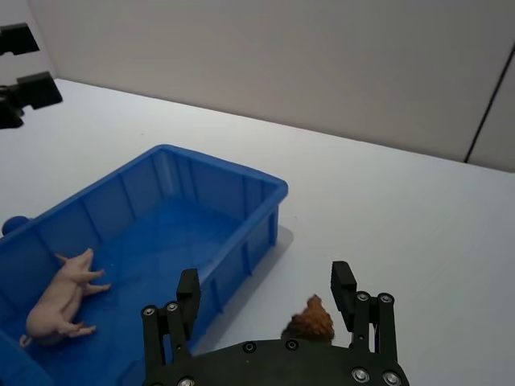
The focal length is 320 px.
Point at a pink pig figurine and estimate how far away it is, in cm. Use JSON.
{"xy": [60, 293], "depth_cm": 26.5}
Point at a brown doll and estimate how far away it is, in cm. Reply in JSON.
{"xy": [311, 322], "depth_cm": 20.0}
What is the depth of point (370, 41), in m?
0.446
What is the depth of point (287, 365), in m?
0.105
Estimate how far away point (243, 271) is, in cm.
30.0
